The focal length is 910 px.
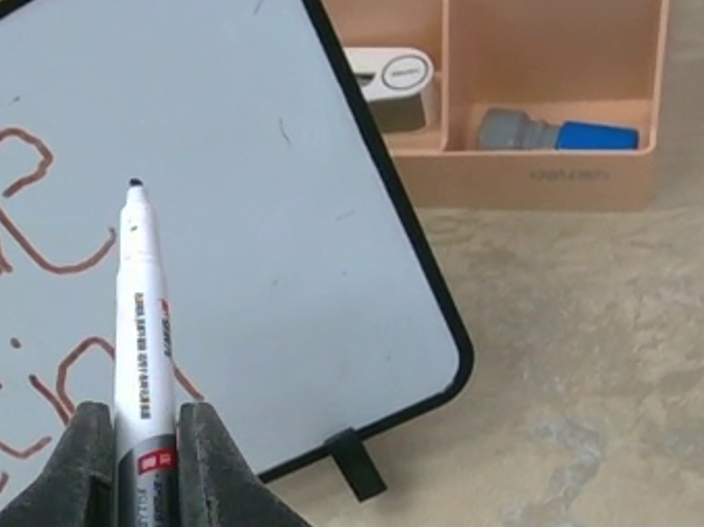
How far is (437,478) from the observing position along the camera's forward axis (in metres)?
0.381

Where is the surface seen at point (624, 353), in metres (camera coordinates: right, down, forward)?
(0.107, 0.038, 0.396)

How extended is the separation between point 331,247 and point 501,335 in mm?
108

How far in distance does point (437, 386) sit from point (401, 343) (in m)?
0.025

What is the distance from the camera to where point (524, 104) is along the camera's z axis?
45.5 centimetres

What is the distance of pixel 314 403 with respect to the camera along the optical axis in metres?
0.358

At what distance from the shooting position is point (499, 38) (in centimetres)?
42.7

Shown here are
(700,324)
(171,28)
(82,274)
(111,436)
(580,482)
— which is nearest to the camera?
(111,436)

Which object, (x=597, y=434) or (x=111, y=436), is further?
(x=597, y=434)

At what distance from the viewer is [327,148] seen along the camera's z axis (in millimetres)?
325

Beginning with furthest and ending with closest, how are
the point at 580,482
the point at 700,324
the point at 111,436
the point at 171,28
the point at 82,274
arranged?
the point at 700,324 → the point at 580,482 → the point at 82,274 → the point at 171,28 → the point at 111,436

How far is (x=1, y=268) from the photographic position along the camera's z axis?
0.317 meters

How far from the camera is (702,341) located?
393 mm

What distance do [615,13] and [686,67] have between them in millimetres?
70

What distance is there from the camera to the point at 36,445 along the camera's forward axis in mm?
342

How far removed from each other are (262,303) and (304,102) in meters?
0.075

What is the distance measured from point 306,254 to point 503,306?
0.382ft

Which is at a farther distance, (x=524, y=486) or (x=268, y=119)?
(x=524, y=486)

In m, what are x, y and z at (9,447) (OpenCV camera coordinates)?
(-0.137, 0.073, 0.340)

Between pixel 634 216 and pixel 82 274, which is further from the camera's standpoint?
pixel 634 216

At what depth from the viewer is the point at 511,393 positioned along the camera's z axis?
39.5 centimetres

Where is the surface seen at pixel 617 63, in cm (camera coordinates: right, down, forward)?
(11.2, -8.7, 43.5)

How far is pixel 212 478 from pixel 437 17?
349mm
